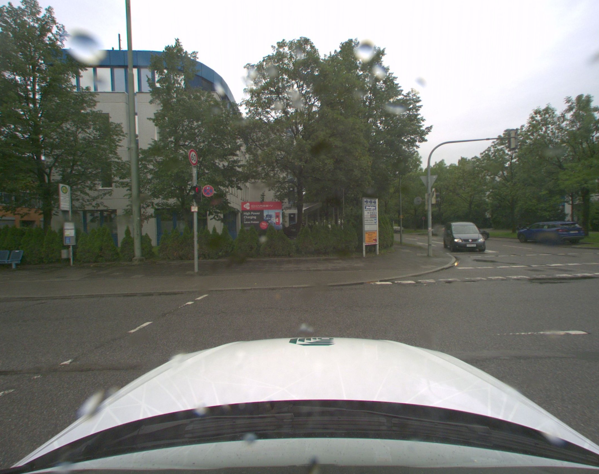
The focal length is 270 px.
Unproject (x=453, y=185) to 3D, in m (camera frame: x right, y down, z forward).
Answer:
(20.66, -6.75, 35.74)

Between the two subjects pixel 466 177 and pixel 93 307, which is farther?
pixel 466 177

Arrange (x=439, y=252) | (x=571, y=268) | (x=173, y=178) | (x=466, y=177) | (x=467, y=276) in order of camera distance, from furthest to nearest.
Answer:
(x=466, y=177) → (x=439, y=252) → (x=173, y=178) → (x=571, y=268) → (x=467, y=276)

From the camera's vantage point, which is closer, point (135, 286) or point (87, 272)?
point (135, 286)

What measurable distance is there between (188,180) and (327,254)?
722cm

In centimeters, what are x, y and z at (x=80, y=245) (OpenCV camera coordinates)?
(-974, 38, 1243)

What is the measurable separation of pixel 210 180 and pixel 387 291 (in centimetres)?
912

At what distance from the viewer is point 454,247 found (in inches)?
632

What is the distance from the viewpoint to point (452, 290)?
6.58 metres

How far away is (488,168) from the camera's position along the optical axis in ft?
95.4

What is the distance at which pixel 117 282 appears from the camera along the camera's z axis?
8890 mm

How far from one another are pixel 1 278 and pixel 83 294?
5.67 m

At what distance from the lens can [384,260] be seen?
1188cm

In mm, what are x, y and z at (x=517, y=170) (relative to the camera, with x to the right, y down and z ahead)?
(20014, -6022, 24154)

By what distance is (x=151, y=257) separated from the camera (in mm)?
12943

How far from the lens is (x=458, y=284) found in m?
7.27

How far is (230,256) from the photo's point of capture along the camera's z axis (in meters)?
12.9

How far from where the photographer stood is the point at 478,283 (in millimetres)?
7322

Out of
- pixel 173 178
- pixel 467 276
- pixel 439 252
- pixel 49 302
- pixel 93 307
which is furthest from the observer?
pixel 439 252

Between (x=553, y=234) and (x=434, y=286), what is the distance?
61.9 feet

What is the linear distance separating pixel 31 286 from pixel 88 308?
4303 millimetres

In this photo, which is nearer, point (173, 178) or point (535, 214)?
point (173, 178)

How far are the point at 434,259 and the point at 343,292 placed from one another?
291 inches
